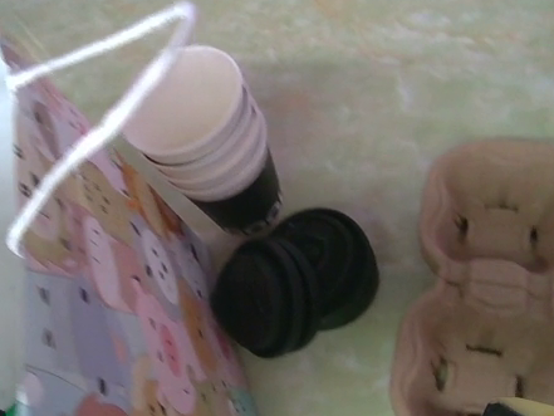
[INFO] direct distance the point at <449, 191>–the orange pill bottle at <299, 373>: No orange pill bottle in view.
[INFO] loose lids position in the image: <299, 279>
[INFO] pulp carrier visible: True.
